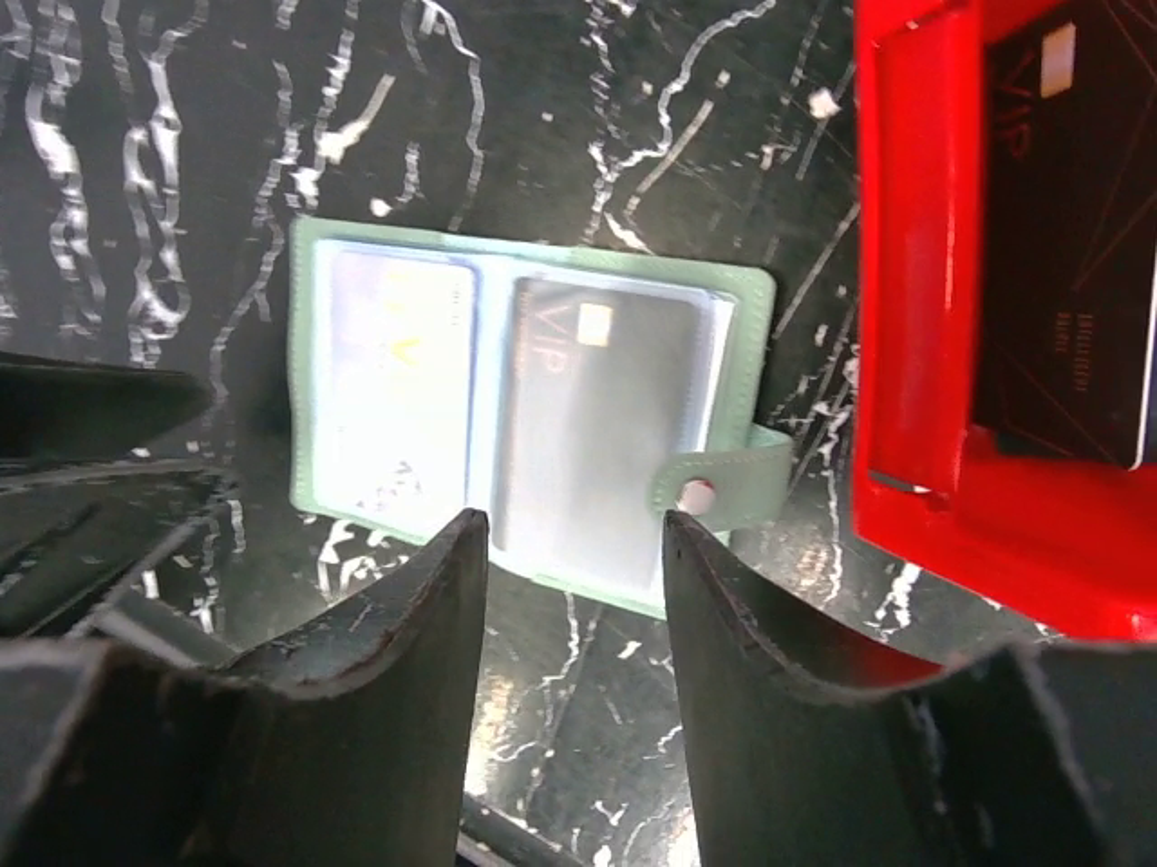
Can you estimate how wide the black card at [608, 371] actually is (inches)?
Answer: Roughly 2 in.
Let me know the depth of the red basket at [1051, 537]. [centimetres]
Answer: Roughly 13 cm.
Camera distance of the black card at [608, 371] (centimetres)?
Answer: Roughly 20 cm.
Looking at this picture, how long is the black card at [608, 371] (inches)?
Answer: Roughly 3 in.
